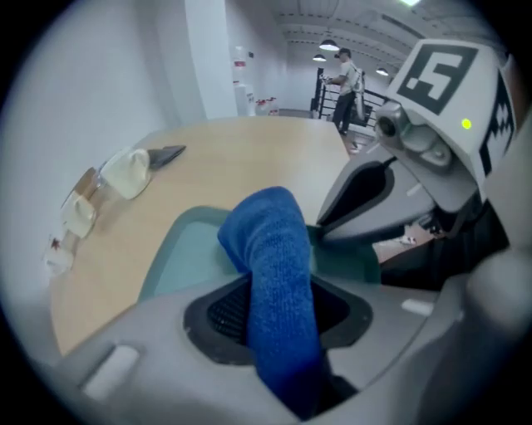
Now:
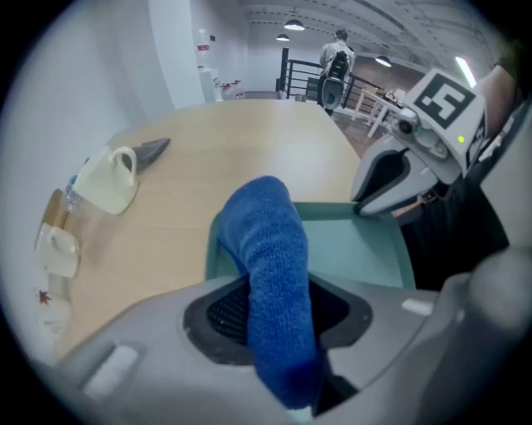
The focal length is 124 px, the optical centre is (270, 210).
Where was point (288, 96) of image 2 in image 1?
[320, 116]
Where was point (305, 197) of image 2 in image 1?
hidden
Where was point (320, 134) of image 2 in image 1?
[318, 153]
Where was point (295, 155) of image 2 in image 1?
[279, 171]
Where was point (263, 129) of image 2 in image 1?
[263, 145]
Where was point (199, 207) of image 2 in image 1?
[183, 205]
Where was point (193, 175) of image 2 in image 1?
[189, 179]
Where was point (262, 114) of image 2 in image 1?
[269, 131]
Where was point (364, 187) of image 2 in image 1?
[332, 208]
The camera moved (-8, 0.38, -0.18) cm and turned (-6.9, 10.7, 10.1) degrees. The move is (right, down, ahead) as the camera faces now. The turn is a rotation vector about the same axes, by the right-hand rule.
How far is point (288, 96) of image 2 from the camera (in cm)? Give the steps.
Same point in image 1: (320, 116)
Lens distortion: too large to triangulate
Estimated depth ~ 198.8 cm
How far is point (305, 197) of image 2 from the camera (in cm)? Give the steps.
Same point in image 1: hidden, so can't triangulate
Estimated depth ~ 16.3 cm
